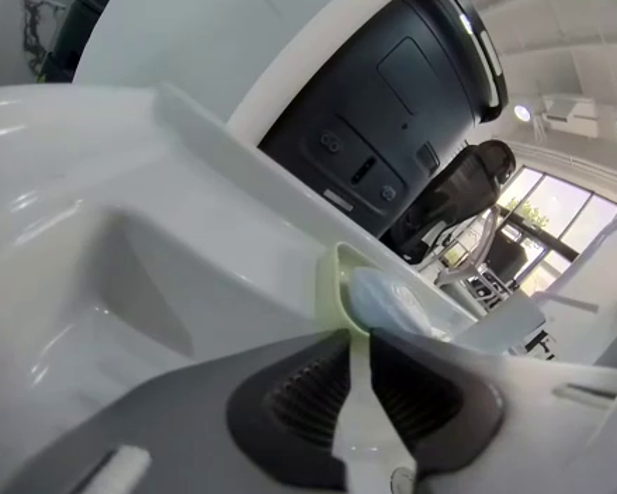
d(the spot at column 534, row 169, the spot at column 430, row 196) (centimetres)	657.2
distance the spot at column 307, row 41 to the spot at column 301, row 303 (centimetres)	23.3
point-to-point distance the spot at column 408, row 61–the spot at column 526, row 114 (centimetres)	660.0
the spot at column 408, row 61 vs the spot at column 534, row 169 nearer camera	spot at column 408, row 61
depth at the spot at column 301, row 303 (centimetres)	12.0
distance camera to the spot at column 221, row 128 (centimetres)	15.1
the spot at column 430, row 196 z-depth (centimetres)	90.7
